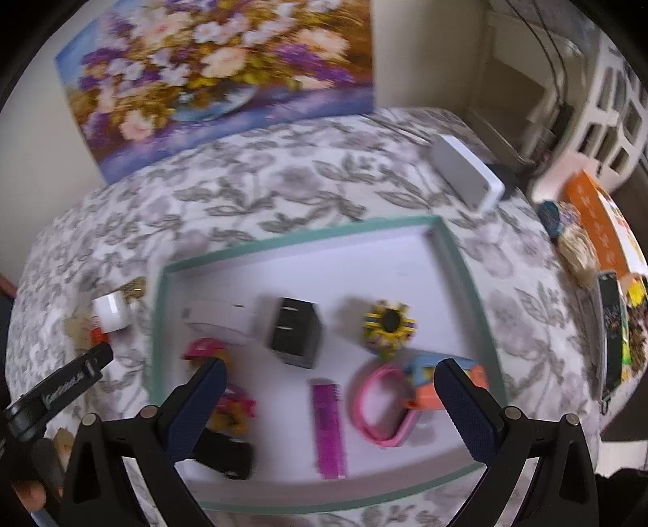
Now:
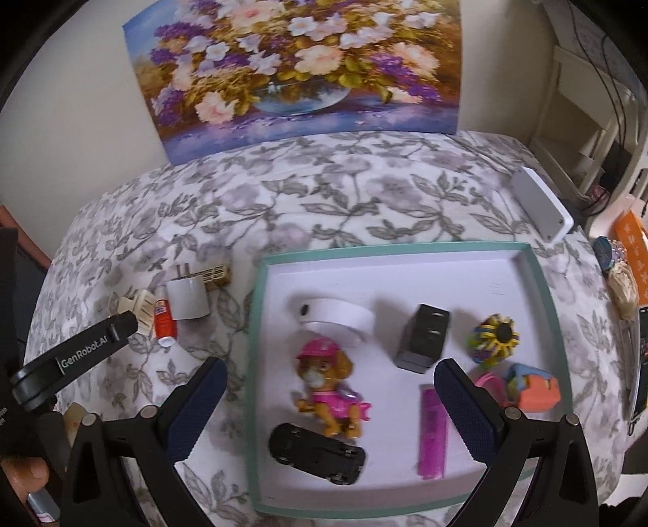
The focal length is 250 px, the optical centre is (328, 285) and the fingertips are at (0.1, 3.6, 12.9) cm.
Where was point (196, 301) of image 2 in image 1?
[118, 314]
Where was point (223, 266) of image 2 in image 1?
[138, 279]
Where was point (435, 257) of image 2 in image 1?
[327, 244]
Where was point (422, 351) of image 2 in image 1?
[283, 348]
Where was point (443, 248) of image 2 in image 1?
[330, 233]
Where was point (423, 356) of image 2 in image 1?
[285, 352]
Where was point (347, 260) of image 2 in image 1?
[232, 259]
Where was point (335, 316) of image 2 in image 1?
[211, 317]
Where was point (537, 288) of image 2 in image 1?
[454, 264]
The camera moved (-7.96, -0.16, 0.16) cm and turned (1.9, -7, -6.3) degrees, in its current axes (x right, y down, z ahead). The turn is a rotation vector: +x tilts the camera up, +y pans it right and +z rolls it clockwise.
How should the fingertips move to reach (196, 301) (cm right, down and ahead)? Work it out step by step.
Match in image 1: (118, 314)
Lens distortion: too large to triangulate
Depth ≈ 22.8 cm
Right of the camera ≈ -13.4 cm
Down from the camera ≈ 1.6 cm
From the fingertips = (right, down, depth) − fingertips = (-13.4, 1.6, 22.8) − (0.1, 3.6, 12.9) = (-13.5, -2.0, 9.9) cm
If I closed now, would that point be between the fingertips? no
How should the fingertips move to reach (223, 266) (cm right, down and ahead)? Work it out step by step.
Match in image 1: (138, 279)
Lens distortion: too large to triangulate
Depth ≈ 26.0 cm
Right of the camera ≈ -11.6 cm
Down from the camera ≈ -2.2 cm
From the fingertips = (right, down, depth) − fingertips = (-11.6, -2.2, 26.0) − (0.1, 3.6, 12.9) = (-11.7, -5.8, 13.1) cm
If I closed now, would that point be between the fingertips? no
